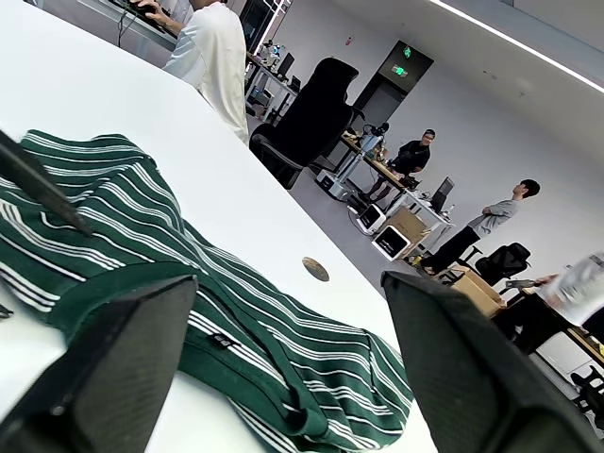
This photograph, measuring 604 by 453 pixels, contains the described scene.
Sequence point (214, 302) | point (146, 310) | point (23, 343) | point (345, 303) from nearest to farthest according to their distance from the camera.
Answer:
point (146, 310), point (23, 343), point (214, 302), point (345, 303)

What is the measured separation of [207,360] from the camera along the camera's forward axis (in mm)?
194

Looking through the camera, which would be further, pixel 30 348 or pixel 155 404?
pixel 30 348

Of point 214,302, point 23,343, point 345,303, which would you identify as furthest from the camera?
point 345,303

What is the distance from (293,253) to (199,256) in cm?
18.9

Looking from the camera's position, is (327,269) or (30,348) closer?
(30,348)

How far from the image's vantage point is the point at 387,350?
0.323 m

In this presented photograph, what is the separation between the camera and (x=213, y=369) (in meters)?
0.194

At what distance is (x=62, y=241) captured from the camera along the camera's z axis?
0.188 meters

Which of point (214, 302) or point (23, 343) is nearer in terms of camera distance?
point (23, 343)

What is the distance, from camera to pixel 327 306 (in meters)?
0.381

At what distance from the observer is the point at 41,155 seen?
0.245m

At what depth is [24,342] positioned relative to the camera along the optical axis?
0.153 m

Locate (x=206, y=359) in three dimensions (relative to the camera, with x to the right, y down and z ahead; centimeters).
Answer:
(-6.3, 7.6, 19.4)

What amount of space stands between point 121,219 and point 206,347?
126mm

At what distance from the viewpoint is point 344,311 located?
396 mm

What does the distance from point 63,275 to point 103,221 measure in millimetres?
57

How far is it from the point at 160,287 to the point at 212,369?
137mm

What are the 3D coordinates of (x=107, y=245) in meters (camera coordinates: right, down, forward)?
(-0.137, -0.001, 0.205)

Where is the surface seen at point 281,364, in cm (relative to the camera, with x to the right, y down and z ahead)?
(-1.3, 8.9, 21.7)

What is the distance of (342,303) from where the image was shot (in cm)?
41.0

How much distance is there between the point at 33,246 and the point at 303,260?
31.1 centimetres

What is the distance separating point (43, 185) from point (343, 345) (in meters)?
0.259
